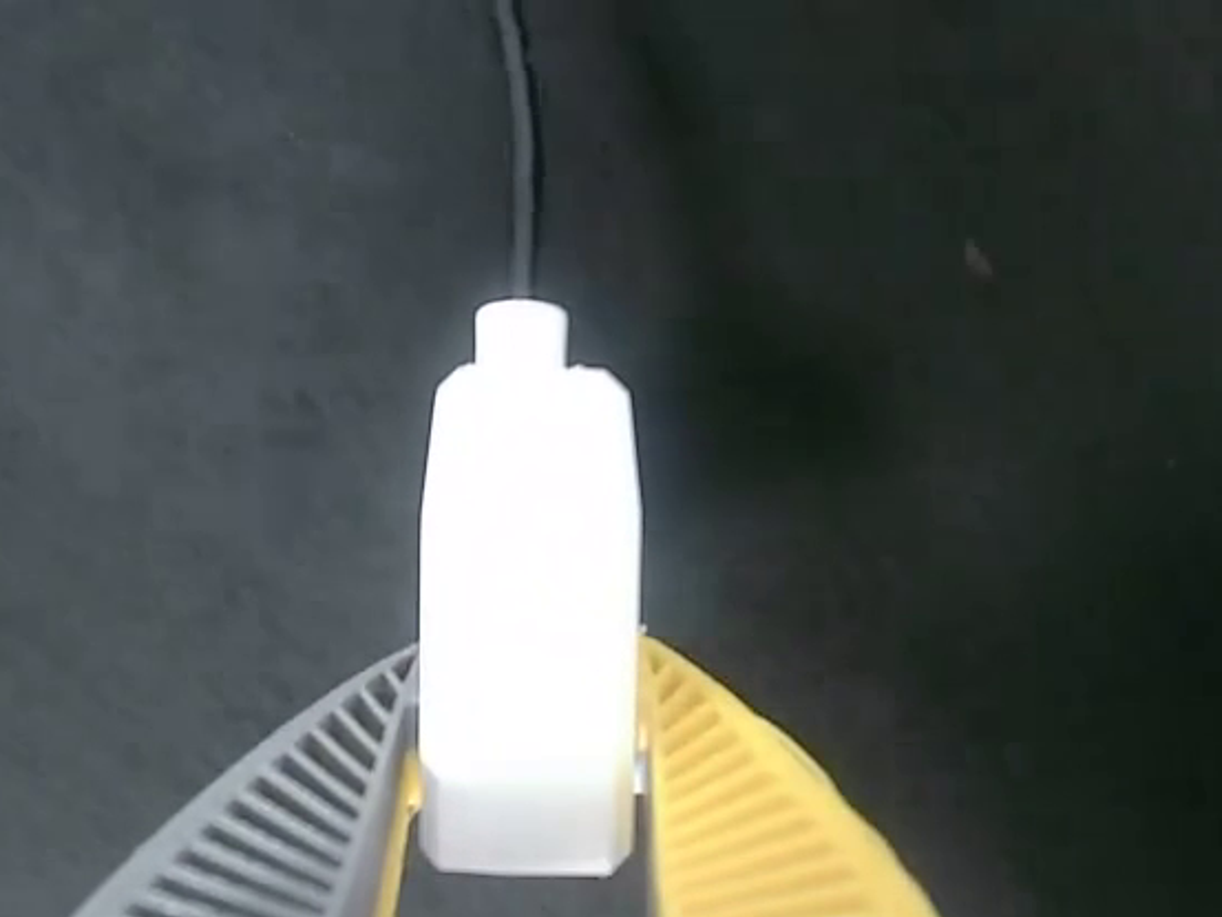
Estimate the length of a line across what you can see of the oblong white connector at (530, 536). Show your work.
Real size ≈ 6.2 cm
Endpoints: (525, 874), (534, 302)
Apparent size = √((534 - 525)² + (874 - 302)²) = 572 px
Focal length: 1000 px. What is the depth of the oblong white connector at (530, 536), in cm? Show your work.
Depth = focal length × real size / apparent size = 1000 × 6.2 / 572 = 10.8 cm
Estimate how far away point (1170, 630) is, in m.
0.147
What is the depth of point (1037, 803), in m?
0.155
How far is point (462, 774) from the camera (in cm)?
10.8
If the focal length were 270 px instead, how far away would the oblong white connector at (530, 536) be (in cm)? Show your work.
Depth = focal length × real size / apparent size = 270 × 6.2 / 572 = 2.9 cm
